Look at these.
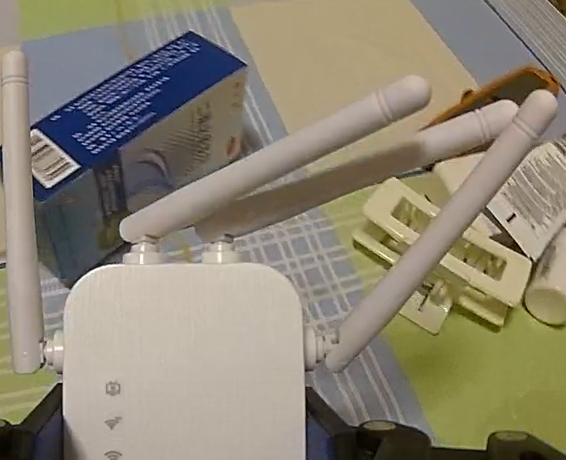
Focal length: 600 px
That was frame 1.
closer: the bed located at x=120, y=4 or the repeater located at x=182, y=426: The repeater
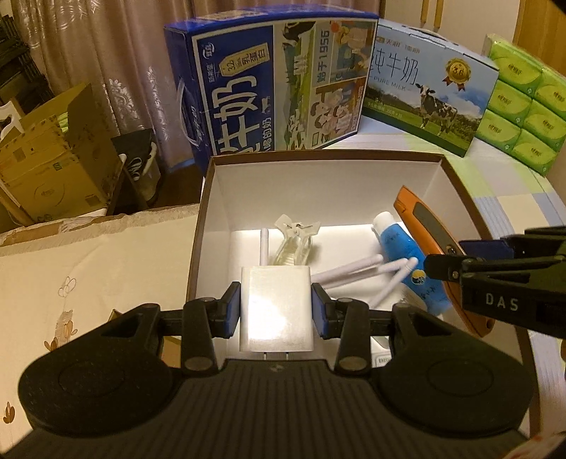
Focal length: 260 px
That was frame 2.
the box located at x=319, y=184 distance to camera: 26.6cm
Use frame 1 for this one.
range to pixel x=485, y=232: 28.7cm
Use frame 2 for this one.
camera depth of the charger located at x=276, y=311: 13.5cm
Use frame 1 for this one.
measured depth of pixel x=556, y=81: 38.7cm
